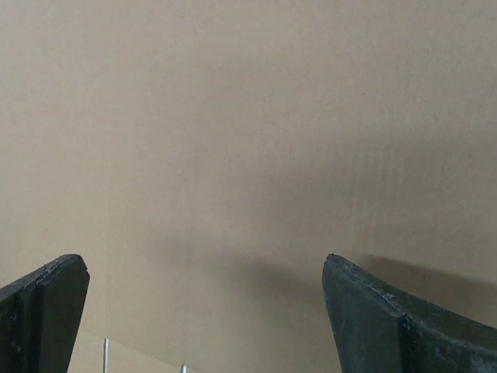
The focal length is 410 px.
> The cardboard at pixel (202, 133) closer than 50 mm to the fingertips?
nope
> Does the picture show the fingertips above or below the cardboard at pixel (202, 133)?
below
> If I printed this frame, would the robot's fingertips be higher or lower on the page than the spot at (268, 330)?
higher
